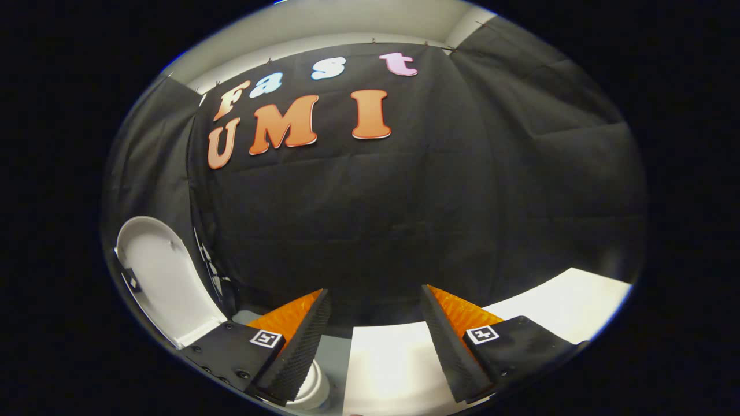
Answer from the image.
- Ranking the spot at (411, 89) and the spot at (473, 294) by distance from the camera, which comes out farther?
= spot at (473, 294)
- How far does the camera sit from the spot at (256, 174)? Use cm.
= 80.6
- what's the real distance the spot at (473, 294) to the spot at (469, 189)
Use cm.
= 70.1
